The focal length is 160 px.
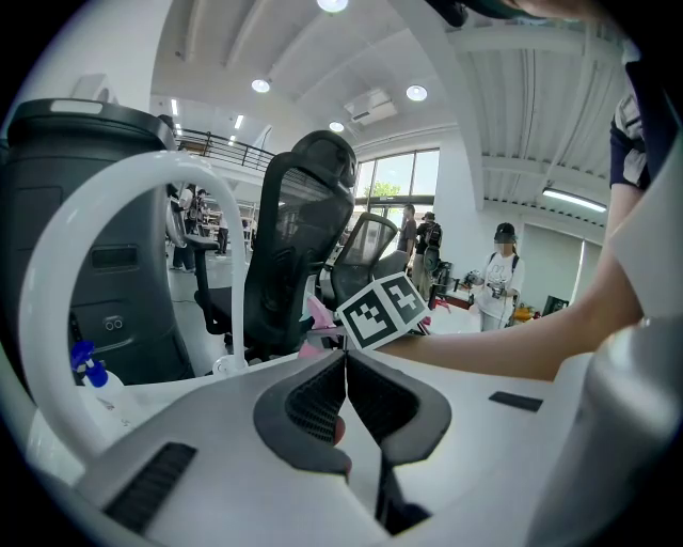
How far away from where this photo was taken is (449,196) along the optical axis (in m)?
3.624

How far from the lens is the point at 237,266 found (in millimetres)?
159

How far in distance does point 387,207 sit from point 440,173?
2.001 meters

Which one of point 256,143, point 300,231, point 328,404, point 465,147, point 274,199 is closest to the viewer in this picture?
point 328,404

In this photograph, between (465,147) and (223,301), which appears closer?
(223,301)

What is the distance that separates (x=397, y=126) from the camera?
149.26 inches

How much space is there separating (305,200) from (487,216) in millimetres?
4706

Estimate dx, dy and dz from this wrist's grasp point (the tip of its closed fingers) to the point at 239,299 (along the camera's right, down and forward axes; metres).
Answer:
(-0.135, -0.021, 0.065)

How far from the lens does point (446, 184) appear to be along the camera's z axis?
362.8cm

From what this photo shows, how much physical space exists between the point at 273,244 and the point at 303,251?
188 mm

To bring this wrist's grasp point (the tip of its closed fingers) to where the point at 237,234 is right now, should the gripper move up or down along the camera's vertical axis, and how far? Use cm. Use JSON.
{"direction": "up", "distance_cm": 9.1}

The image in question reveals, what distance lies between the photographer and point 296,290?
22.62 inches

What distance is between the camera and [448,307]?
1124 mm

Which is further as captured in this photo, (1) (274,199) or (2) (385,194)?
(2) (385,194)

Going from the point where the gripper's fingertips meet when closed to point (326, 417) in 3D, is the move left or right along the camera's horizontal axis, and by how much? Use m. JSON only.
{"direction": "left", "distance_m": 0.019}

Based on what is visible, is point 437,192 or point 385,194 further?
point 385,194

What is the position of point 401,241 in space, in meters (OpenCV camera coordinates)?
(0.886, -0.479, 2.349)

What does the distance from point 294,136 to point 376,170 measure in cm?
312.3

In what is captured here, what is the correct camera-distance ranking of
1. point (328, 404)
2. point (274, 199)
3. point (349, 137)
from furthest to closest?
point (349, 137)
point (274, 199)
point (328, 404)

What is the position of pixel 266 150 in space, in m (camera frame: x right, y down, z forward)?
(-2.412, -3.848, 4.013)

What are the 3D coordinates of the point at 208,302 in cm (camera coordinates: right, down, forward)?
(-50.5, 11.1, 49.4)

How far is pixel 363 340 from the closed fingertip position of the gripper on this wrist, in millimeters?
68

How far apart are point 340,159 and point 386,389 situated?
628 millimetres

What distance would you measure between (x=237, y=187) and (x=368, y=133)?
182.86 inches

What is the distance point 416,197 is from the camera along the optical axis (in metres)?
4.493

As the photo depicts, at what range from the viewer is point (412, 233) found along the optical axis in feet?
7.440

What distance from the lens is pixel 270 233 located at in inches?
16.49
